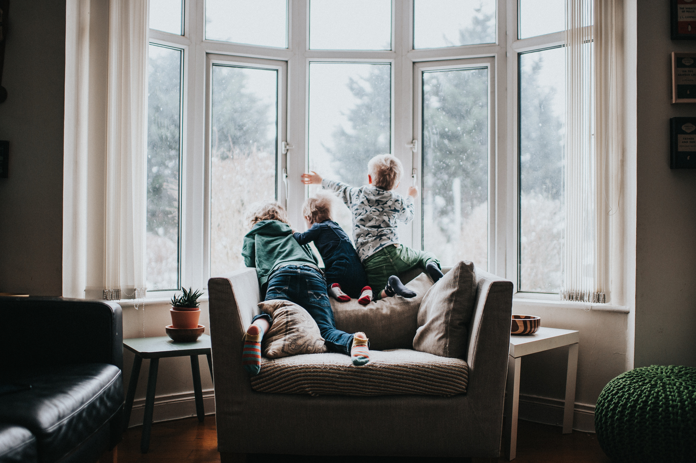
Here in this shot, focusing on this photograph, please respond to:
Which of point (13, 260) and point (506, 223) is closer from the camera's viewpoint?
point (13, 260)

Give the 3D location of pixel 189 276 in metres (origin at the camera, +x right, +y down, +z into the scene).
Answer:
(-0.92, 0.26, 2.62)

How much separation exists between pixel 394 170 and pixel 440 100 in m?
0.62

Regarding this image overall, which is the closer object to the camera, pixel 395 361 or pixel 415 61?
pixel 395 361

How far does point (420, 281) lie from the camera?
7.65ft

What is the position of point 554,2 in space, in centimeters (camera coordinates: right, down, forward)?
(119, -132, 262)

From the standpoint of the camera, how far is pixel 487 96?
2762mm

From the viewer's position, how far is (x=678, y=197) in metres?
2.14

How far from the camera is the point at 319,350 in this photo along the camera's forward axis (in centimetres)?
182

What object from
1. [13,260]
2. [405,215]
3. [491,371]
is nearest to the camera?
[491,371]

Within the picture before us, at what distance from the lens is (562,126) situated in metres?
2.57

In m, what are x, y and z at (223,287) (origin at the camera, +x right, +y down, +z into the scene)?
(-0.47, 0.21, 1.69)

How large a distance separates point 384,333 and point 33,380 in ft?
4.43

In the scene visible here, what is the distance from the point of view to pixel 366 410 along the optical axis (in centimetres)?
165

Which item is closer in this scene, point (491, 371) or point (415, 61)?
point (491, 371)

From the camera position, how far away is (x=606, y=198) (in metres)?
2.30

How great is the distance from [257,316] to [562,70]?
85.9 inches

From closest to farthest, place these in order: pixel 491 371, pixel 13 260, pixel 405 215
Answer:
1. pixel 491 371
2. pixel 13 260
3. pixel 405 215

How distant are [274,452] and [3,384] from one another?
893 mm

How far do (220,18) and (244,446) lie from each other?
2.35 metres

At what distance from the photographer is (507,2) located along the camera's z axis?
2.70m

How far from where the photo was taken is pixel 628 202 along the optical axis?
2223mm

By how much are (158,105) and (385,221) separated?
1449mm
